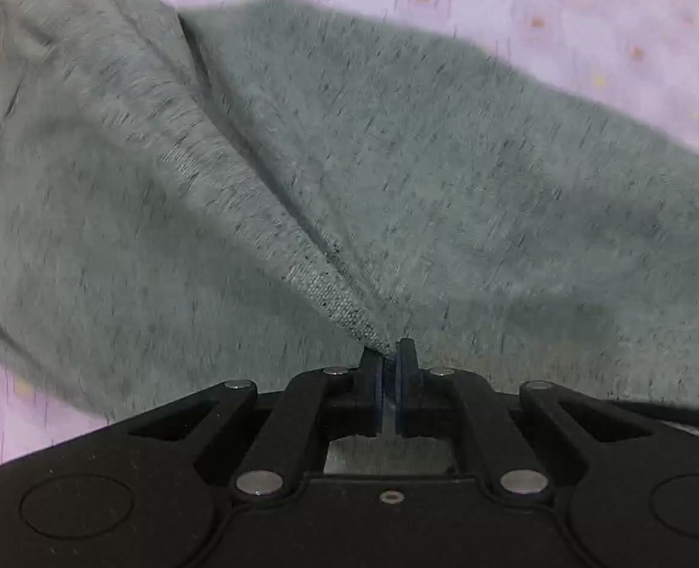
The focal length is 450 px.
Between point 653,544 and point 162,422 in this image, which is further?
point 162,422

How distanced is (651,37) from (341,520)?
1.301 feet

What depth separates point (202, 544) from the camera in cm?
5.1

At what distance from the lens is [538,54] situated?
0.257m

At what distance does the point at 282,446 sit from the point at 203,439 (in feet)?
0.047

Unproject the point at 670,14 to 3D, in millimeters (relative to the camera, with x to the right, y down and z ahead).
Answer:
(284, -245, 278)

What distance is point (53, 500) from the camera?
0.173ft

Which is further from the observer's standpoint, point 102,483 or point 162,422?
point 162,422

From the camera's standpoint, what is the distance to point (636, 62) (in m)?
0.257

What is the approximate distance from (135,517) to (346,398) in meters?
0.056

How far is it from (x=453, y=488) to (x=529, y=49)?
292 mm

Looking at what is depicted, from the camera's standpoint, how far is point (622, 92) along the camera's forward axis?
0.248 metres

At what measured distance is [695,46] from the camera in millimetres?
267

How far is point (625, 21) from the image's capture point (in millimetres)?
272

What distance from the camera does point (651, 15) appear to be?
0.905ft

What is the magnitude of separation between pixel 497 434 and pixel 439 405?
0.025m

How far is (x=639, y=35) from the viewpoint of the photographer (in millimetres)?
267

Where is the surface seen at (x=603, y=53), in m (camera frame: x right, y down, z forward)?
(0.179, -0.166, 0.259)

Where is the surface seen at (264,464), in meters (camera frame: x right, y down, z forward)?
(-0.014, 0.029, 0.069)
